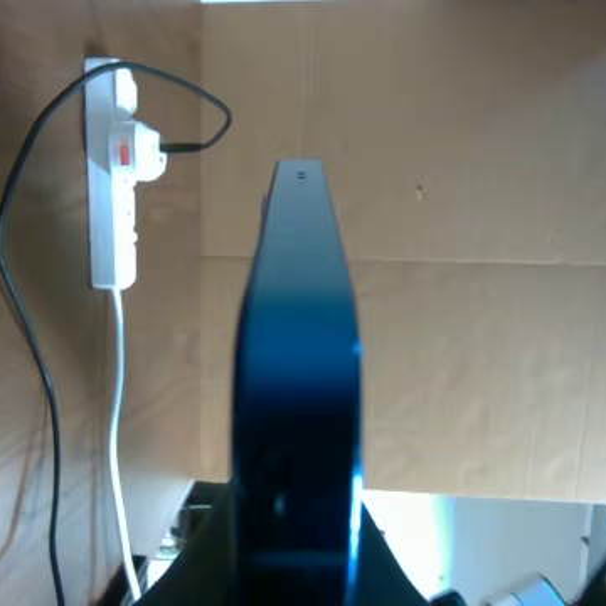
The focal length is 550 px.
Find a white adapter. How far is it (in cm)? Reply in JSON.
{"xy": [128, 160], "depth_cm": 47.6}
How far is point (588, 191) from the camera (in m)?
0.865
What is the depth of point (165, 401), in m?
0.785
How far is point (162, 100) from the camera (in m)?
0.717
